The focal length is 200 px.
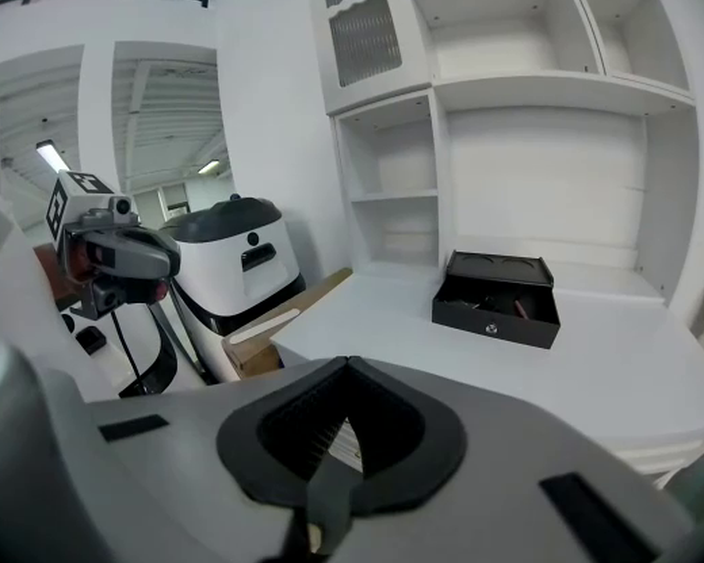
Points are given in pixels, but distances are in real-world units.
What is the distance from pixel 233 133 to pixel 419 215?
136.7 cm

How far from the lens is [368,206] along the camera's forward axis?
675 millimetres

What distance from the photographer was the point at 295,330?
0.462 meters

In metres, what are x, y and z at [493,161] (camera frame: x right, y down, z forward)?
(0.448, -0.366, 0.505)

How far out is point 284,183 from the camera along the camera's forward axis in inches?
40.03

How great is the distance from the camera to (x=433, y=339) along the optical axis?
379 millimetres

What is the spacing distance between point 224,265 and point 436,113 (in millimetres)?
793

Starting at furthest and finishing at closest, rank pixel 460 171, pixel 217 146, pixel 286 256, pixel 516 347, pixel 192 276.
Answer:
1. pixel 217 146
2. pixel 286 256
3. pixel 192 276
4. pixel 460 171
5. pixel 516 347

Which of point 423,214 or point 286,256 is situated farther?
point 286,256

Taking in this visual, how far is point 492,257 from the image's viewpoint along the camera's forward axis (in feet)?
1.607

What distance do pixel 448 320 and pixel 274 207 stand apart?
33.13 inches

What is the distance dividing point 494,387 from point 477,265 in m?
0.306

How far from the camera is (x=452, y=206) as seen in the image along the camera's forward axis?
0.620m

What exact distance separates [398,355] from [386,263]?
0.405m

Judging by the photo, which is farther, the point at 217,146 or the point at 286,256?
the point at 217,146

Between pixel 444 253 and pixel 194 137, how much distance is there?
4.866m

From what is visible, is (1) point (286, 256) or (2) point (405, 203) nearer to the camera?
(2) point (405, 203)

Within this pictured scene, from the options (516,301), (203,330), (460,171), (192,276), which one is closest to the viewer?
(516,301)

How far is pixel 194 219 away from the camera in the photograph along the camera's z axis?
61.4 centimetres

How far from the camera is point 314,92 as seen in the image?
0.681 m

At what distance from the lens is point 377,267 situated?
0.699 m

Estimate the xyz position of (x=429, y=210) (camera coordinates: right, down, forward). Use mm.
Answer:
(280, -251, 681)

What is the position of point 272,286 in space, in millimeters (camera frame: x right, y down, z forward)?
(-337, 23, 842)
